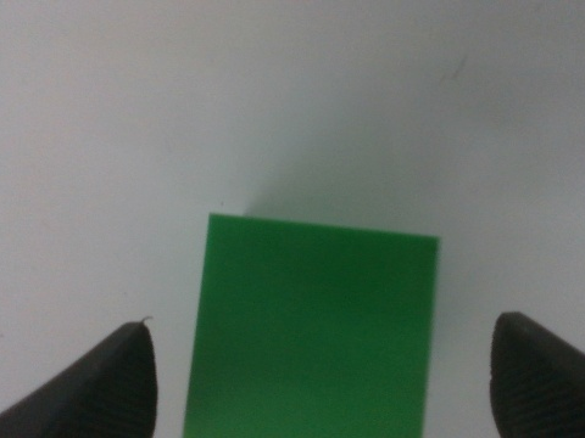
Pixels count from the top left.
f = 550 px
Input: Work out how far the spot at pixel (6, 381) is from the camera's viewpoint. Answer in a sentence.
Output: The depth of the spot at pixel (6, 381) is 6.8 inches.
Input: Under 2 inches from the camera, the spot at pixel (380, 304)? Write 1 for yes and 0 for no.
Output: 0
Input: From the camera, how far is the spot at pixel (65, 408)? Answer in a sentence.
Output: From where the picture was taken, the spot at pixel (65, 408) is about 3.3 inches away.
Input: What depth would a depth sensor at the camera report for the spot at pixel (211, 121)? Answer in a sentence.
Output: From the viewpoint of this photo, the spot at pixel (211, 121) is 6.6 inches away.
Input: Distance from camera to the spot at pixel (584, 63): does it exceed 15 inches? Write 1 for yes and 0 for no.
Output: 0
